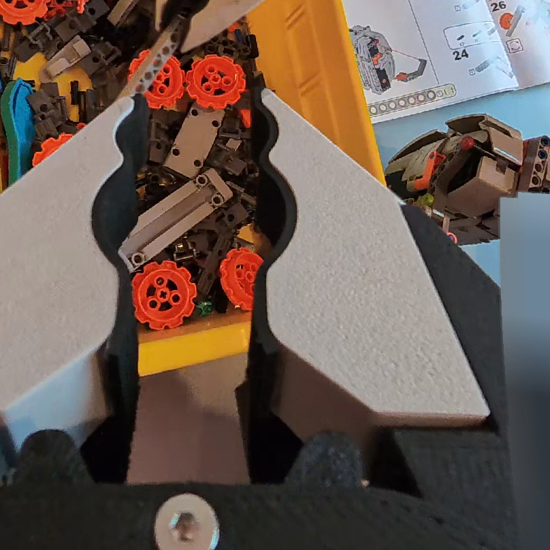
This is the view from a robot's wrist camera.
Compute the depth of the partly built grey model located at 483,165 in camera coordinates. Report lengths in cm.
31.6 cm
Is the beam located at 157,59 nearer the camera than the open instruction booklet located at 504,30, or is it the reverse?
the beam
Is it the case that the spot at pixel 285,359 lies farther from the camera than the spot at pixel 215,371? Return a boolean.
false
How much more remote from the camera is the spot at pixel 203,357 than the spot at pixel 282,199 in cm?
21.9 cm
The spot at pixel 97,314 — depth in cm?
7.6 cm
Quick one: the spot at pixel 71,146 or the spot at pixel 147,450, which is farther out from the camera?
the spot at pixel 147,450
